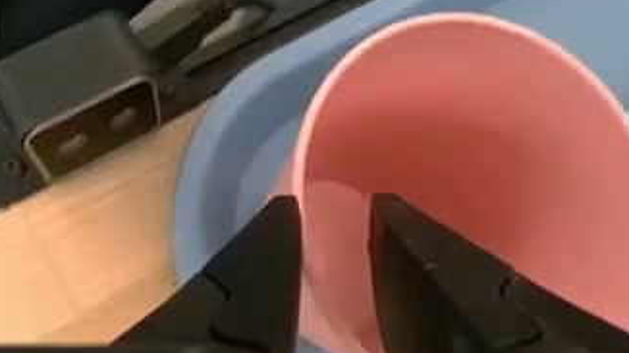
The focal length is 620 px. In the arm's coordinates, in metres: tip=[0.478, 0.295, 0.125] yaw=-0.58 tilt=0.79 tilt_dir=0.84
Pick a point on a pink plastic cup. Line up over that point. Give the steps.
Pink plastic cup: at (464, 120)
Going straight down, the gripper lands at: (248, 301)
Error right in the image ≈ 0.037 m
Error up in the image ≈ 0.029 m
Image right, in the arm's axes = (cos(yaw), sin(yaw)) = (cos(-0.58), sin(-0.58)) = (0.836, -0.548)
Image up, in the arm's axes = (-sin(yaw), cos(yaw)) = (0.548, 0.836)
Move = error right · image right + error up · image up = 0.037 · (0.836, -0.548) + 0.029 · (0.548, 0.836) = (0.047, 0.004) m
Target = tip + move = (0.478, 0.295) + (0.047, 0.004) = (0.525, 0.299) m
Distance to move = √(0.047² + 0.004²) = 0.047 m
Lined up before moving (within 0.02 m)? 0.047 ≥ 0.02, so no
